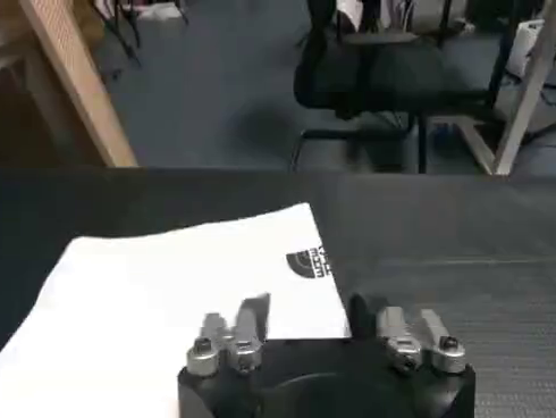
Q1. Let's figure out how wide the small dark printed logo @ 309,265 is. Use cm.
A1. 2.3 centimetres

Q2. Depth to the small dark printed logo @ 309,265, please. Use cm.
A2. 23.5 centimetres

